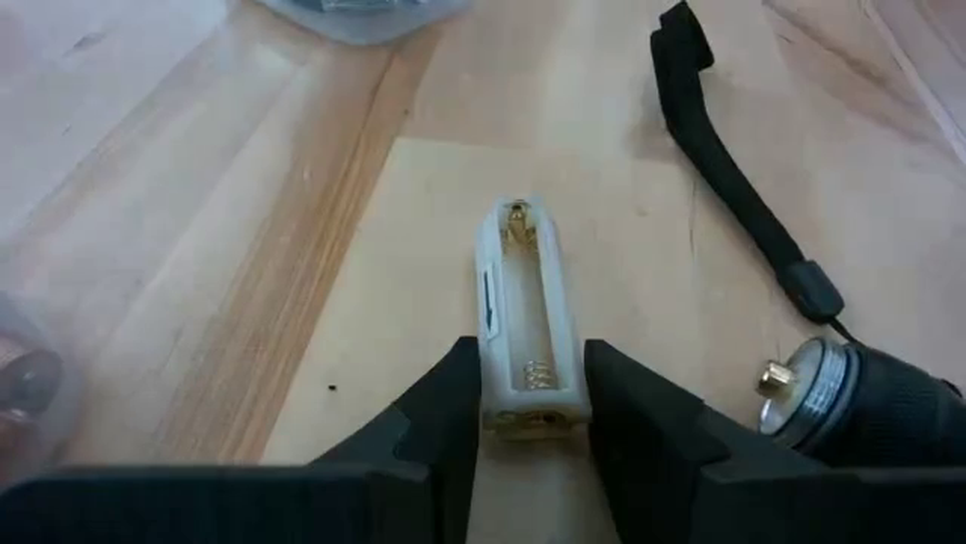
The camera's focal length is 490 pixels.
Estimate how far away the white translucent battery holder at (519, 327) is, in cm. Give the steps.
Real size: about 2.0 cm
Edges: (478, 321), (571, 316)
Size in pixels = sqrt((571 - 478)^2 + (321 - 316)^2) = 93 px
Distance from the camera = focal length * real size / size in pixels = 490 * 2.0 / 93 = 10.5 cm
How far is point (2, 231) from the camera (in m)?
0.129
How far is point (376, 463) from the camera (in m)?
0.058
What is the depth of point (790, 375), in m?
0.101
